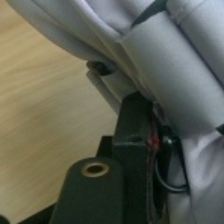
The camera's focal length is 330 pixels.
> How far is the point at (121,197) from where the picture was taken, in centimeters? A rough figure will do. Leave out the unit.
6
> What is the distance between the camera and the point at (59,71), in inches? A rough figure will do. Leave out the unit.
12
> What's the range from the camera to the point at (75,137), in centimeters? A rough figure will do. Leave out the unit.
27
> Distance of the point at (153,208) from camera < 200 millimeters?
yes
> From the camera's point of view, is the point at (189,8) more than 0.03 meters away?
yes
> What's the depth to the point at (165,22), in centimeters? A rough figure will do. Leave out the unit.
8
